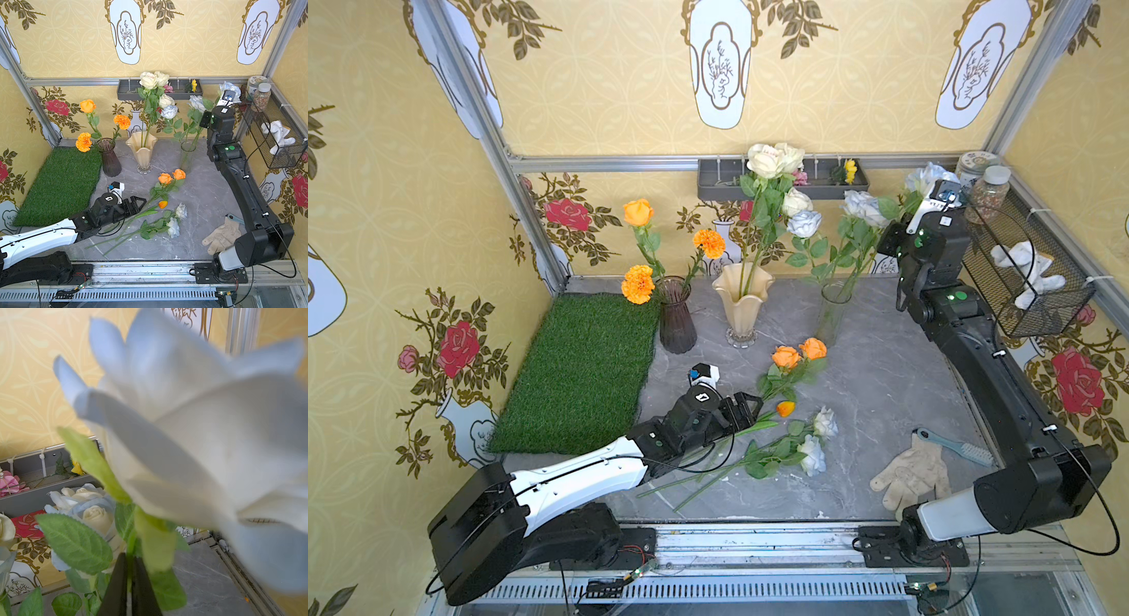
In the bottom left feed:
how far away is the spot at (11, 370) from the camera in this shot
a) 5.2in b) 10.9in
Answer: b) 10.9in
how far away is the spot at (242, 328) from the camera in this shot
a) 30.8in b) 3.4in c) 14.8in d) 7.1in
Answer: c) 14.8in
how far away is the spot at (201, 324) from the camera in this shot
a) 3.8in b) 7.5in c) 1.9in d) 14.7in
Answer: d) 14.7in
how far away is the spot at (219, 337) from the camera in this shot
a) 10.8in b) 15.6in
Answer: b) 15.6in
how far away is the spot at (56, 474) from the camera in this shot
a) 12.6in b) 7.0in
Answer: a) 12.6in
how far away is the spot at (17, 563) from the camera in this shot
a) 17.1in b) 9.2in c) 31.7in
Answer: a) 17.1in
